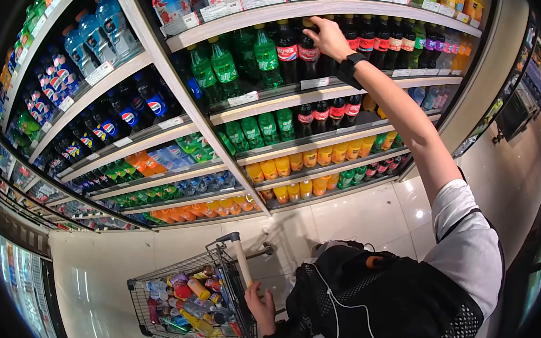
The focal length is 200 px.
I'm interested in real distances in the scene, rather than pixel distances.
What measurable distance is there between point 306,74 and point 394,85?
0.31m

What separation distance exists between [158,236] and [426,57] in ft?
7.23

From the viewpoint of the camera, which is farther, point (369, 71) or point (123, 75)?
point (123, 75)

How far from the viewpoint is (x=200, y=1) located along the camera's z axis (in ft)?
1.19

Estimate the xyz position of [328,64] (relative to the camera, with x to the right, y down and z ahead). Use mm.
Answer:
(180, -323, 520)

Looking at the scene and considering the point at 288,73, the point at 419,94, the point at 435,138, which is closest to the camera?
the point at 435,138

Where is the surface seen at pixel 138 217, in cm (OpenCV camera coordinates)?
(-113.0, 42.9, 135.6)

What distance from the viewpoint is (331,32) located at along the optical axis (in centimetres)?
32.7

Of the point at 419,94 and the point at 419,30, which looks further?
the point at 419,94

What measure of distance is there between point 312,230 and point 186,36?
142.5cm

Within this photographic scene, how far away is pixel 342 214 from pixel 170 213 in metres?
1.33

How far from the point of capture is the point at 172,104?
610mm

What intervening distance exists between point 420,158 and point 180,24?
0.55 metres

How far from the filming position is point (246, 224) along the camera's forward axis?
1508mm

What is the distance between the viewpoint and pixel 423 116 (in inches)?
9.81

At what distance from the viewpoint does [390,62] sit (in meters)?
0.51

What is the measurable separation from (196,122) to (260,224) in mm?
1159

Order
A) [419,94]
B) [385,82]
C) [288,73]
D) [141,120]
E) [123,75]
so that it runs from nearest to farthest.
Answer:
[385,82]
[123,75]
[288,73]
[141,120]
[419,94]

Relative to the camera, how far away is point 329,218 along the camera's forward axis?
1.47 metres

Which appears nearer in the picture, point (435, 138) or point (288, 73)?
point (435, 138)

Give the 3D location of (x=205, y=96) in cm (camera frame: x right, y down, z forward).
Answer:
(-20.4, -22.4, 55.2)

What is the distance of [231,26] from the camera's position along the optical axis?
33.4 cm

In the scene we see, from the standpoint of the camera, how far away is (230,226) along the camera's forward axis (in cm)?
151.1
